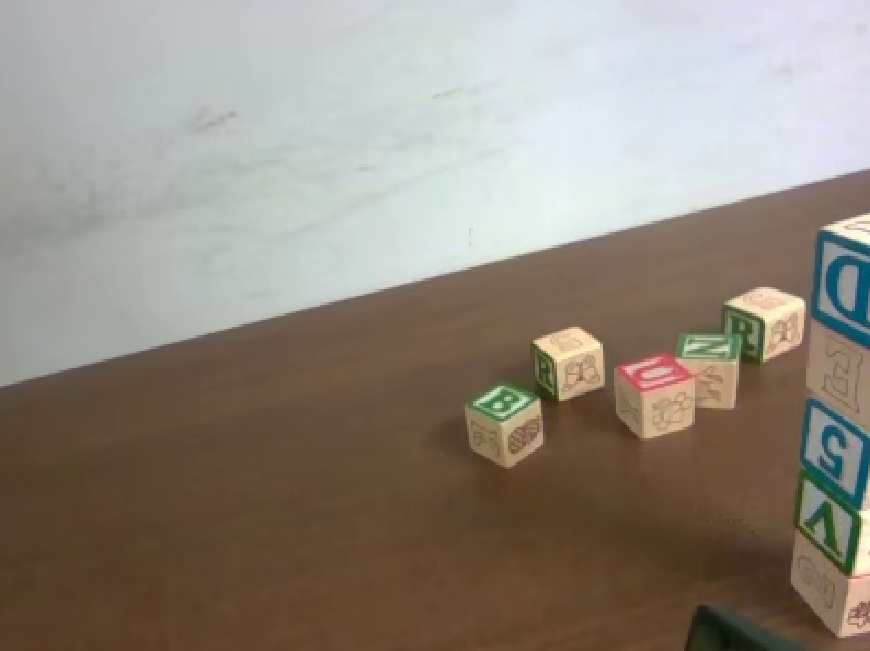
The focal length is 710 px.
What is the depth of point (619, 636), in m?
0.281
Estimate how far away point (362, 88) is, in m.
0.545
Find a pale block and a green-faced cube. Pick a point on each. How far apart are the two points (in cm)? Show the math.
Pale block: pixel (568, 353), depth ≈ 41.0 cm
Green-faced cube: pixel (711, 351), depth ≈ 37.8 cm
Gap across the image ≈ 6.6 cm
Depth gap = 41.0 - 37.8 = 3.2 cm
Distance = sqrt(gap across the image^2 + depth gap^2) = sqrt(6.6^2 + 3.2^2) = 7.3 cm
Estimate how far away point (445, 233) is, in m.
0.607
